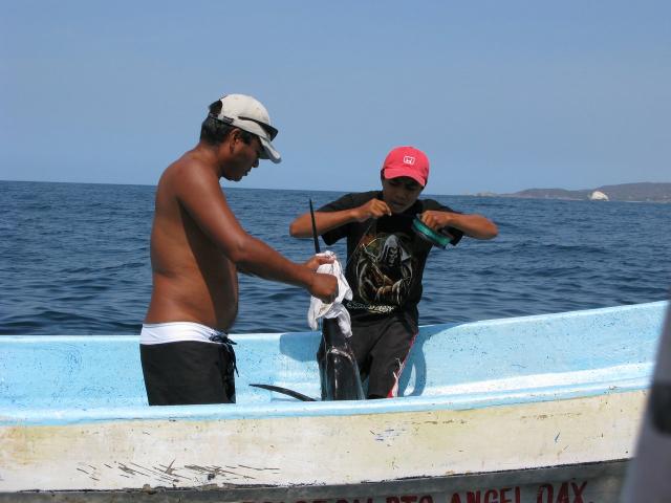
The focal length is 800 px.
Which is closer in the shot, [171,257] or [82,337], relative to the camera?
[171,257]

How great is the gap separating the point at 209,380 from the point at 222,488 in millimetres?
441

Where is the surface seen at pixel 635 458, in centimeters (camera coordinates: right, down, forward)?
(32, 22, 84)

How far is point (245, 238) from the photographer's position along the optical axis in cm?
304

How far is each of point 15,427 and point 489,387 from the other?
10.3 ft

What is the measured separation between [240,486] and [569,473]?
4.72 ft

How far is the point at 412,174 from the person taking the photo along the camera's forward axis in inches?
165

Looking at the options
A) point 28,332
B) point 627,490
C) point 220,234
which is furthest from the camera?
point 28,332

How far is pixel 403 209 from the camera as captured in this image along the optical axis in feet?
14.6

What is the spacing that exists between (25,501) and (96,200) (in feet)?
162

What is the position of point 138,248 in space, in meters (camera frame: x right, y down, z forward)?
(-4.48, -0.06, 18.33)

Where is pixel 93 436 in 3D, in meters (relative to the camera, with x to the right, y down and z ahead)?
(-0.93, 0.72, 3.11)

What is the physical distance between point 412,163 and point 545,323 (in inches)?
68.1

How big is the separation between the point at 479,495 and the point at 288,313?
6492 mm

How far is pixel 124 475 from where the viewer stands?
3.15m

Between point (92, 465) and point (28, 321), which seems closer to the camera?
point (92, 465)

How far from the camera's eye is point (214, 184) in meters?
3.11

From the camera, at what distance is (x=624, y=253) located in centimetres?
2111

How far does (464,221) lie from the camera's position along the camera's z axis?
4355 millimetres

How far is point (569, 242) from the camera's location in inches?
966

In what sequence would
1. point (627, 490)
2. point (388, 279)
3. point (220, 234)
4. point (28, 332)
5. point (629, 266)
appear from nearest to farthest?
point (627, 490) < point (220, 234) < point (388, 279) < point (28, 332) < point (629, 266)

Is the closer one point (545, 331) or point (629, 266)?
point (545, 331)

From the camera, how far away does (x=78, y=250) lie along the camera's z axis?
17.5 metres
